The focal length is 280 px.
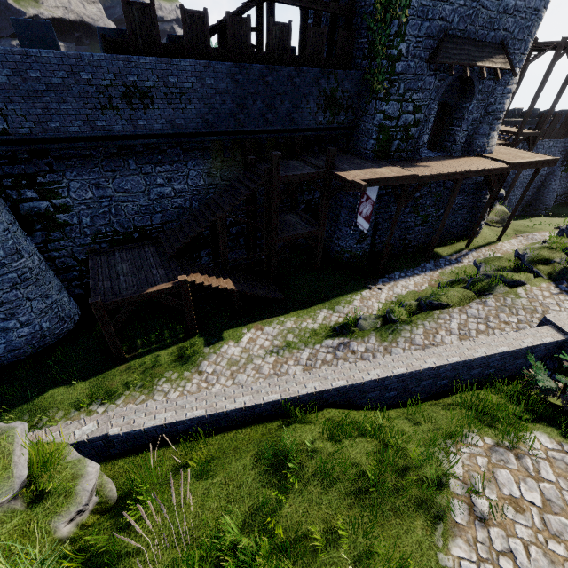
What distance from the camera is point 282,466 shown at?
480cm

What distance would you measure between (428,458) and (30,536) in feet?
19.5

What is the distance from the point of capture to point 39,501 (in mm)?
4047

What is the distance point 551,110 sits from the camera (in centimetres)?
2370

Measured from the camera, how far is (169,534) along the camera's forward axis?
4051 millimetres

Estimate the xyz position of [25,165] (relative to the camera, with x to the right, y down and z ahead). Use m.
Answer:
(-9.93, -4.55, 10.91)

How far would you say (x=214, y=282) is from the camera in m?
12.5

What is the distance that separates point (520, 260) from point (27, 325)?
23.6 metres

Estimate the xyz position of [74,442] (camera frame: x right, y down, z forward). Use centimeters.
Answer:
(-368, 278, 498)

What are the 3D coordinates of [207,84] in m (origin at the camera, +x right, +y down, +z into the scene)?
(-3.26, -8.47, 12.08)

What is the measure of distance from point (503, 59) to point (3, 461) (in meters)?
24.6

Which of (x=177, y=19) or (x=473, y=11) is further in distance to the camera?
(x=177, y=19)

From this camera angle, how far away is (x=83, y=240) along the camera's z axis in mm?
13398

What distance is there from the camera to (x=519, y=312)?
39.1ft

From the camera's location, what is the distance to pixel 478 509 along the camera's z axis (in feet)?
14.5

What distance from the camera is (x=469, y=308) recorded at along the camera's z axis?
12.5 m

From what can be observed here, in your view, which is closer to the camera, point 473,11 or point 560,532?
point 560,532

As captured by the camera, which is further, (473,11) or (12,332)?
(473,11)

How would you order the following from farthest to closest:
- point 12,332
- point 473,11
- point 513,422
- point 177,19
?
point 177,19
point 473,11
point 12,332
point 513,422

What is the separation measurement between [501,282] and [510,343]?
6931mm

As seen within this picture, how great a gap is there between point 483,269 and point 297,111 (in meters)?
13.0

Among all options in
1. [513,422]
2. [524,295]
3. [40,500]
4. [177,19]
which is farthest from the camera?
[177,19]

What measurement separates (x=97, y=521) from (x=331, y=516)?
139 inches
